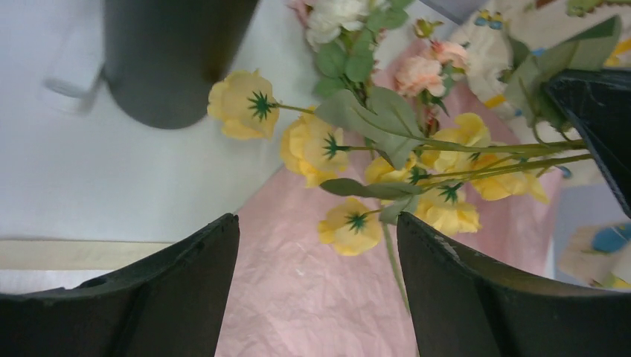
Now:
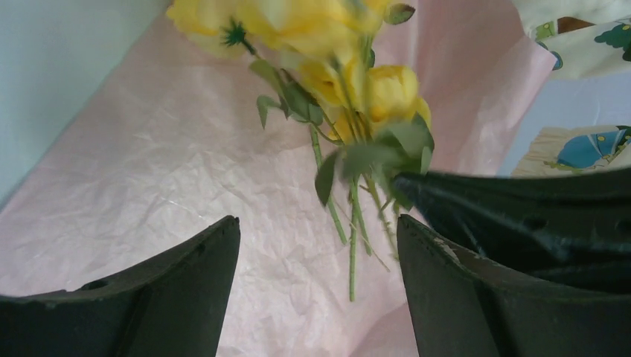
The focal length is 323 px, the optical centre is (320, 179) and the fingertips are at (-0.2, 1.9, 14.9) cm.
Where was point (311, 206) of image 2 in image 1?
[380, 271]
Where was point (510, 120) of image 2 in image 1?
[537, 216]
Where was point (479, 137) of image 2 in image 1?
[516, 228]
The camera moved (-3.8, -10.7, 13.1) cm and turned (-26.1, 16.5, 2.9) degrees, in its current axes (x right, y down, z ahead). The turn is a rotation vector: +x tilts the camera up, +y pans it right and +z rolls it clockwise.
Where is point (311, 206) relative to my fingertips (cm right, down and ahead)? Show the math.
Same point in image 1: (380, 271)
Lens distortion: small
Corrected for the turn = (380, 271) rotated by (26.1, -16.5, -2.9) degrees = (285, 119)
Parallax in y = 119 − 206 = -87 px
Pixels from centre = 119 − 179 = -60 px
Depth = (focal length × move down − pixels from centre × move ahead) / parallax = (323 × (-10.7) − (-60) × 13.1) / (-87) = (-3456.1 − (-786)) / (-87) = -2670.1 / (-87) = 30.7 cm
Right of the camera = (x − centre x) × depth / focal length = (311 − 320) × 30.7 / 323 = -0.9 cm
Down from the camera = (y − centre y) × depth / focal length = (206 − 179) × 30.7 / 323 = 2.6 cm
Offset = (right, down, depth) − fingertips = (-0.9, 2.6, 30.7) − (-0.2, 1.9, 14.9) = (-0.7, 0.7, 15.8) cm
Would closing now pinch that exact spot? no
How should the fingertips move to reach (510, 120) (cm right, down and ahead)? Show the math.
Same point in image 1: (537, 216)
Lens distortion: small
Corrected for the turn = (537, 216) rotated by (26.1, -16.5, -2.9) degrees = (426, 60)
Parallax in x = 426 − 510 = -84 px
Pixels from centre = 426 − 320 = 106 px
Depth = (focal length × move right − pixels from centre × move ahead) / parallax = (323 × (-3.8) − 106 × 13.1) / (-84) = (-1227.4 − 1388.6) / (-84) = -2616 / (-84) = 31.1 cm
Right of the camera = (x − centre x) × depth / focal length = (510 − 320) × 31.1 / 323 = 18.3 cm
Down from the camera = (y − centre y) × depth / focal length = (120 − 179) × 31.1 / 323 = -5.7 cm
Offset = (right, down, depth) − fingertips = (18.3, -5.7, 31.1) − (-0.2, 1.9, 14.9) = (18.5, -7.6, 16.2) cm
Would closing now pinch that exact spot? no
